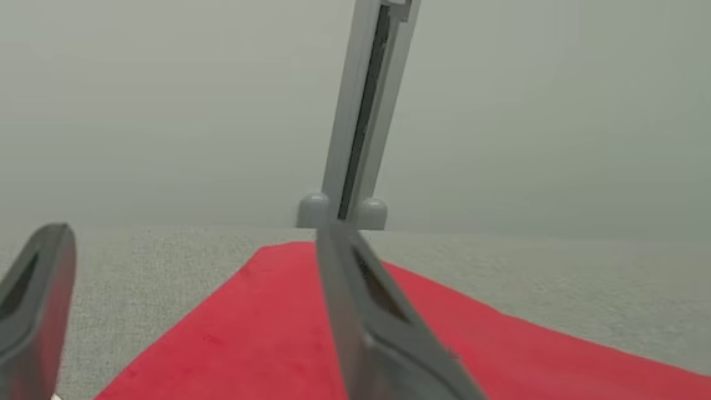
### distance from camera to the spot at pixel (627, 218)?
I'd estimate 947 millimeters.

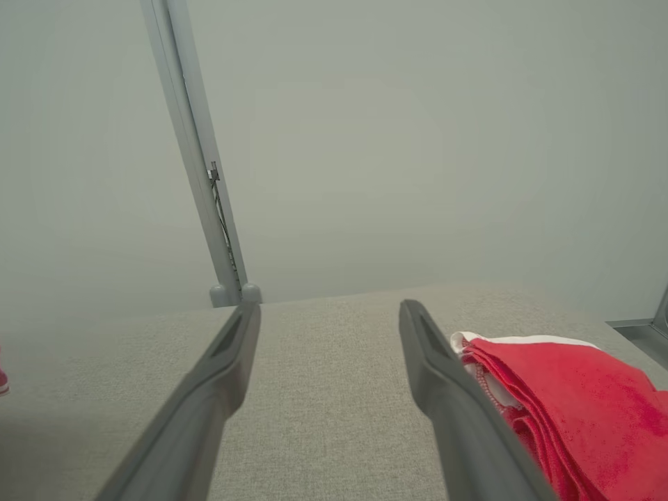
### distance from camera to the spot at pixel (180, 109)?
I'd estimate 621 millimeters.

